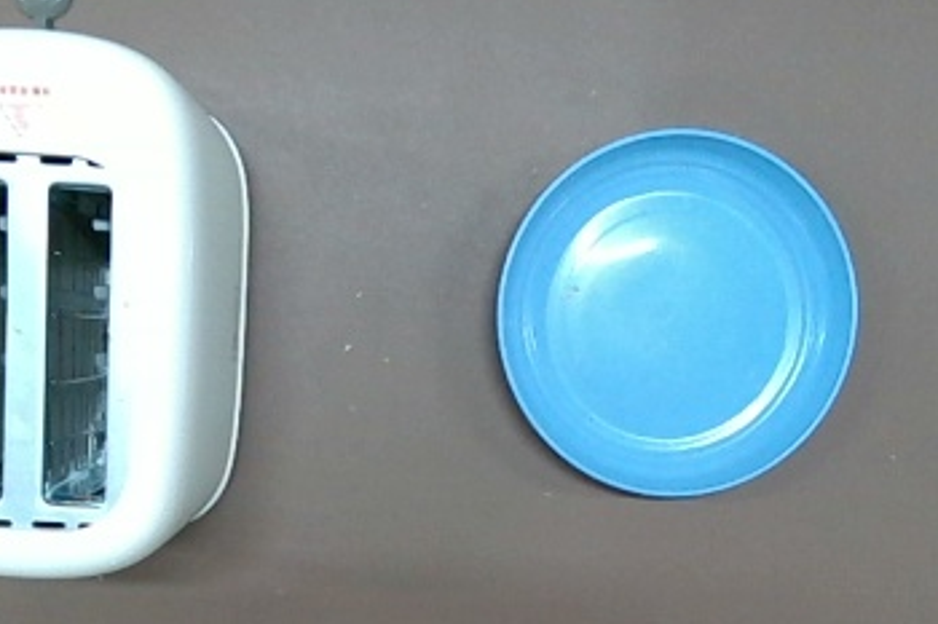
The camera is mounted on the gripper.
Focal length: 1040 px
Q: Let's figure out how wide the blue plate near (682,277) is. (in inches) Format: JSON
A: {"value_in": 7.7}
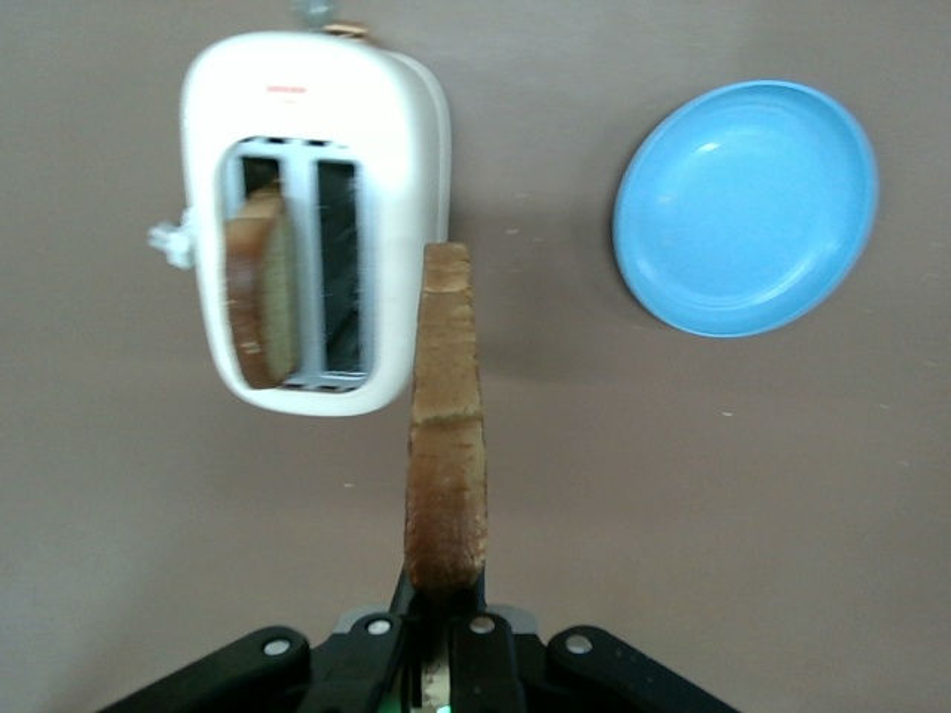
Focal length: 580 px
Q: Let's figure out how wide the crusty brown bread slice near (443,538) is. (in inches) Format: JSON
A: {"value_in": 0.6}
